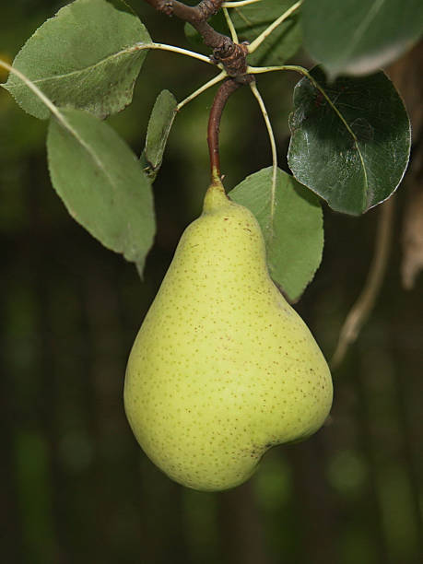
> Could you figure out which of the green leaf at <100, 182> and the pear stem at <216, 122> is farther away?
pear stem
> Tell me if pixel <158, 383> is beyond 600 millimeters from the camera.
Nope
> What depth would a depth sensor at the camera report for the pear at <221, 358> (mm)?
399
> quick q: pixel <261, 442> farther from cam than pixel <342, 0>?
Yep
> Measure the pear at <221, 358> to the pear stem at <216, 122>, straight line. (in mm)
84
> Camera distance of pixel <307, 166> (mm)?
419
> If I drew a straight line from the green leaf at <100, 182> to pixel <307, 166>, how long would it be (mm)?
92
